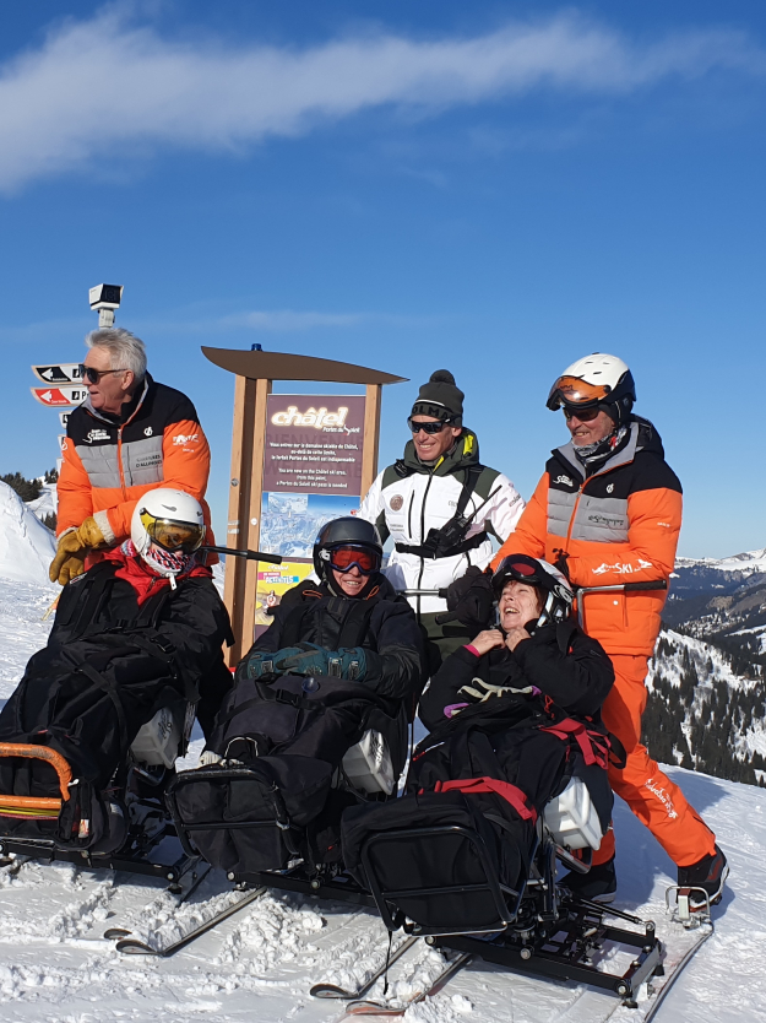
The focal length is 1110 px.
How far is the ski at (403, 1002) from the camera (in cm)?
329.1
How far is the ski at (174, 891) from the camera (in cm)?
400.2
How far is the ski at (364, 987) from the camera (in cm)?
337.7
